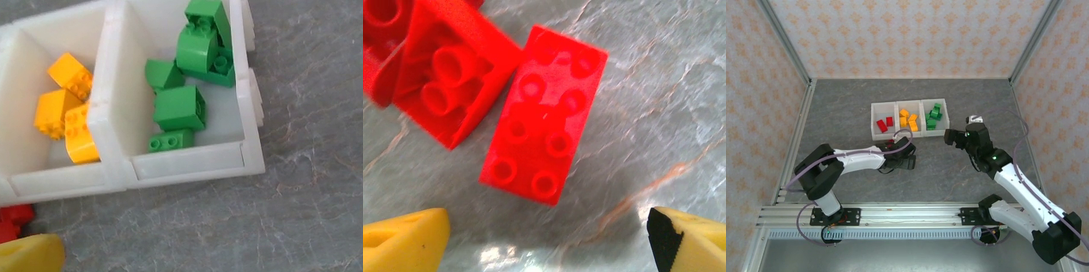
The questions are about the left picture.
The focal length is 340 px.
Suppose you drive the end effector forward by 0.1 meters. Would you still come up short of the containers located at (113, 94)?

Yes.

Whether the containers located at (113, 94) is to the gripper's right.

No.

